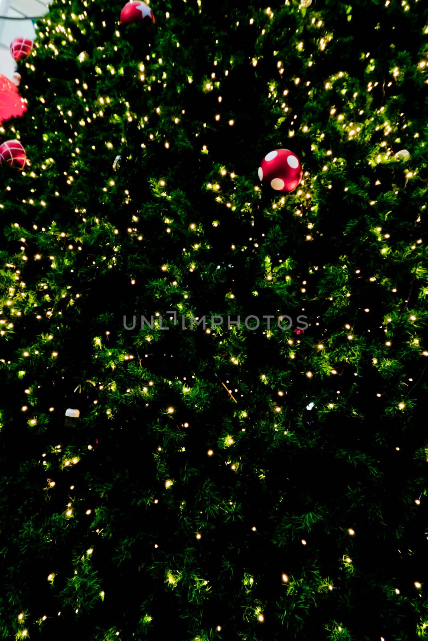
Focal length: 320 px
What's the z-distance of the red ornament ball near (281, 170) from the camera?

42.8 inches

Which object has the greater depth, the surface at (232, 250) or the surface at (388, 541)?

The surface at (232, 250)

How far from the camera would you say the surface at (370, 401) is?

42.6 inches

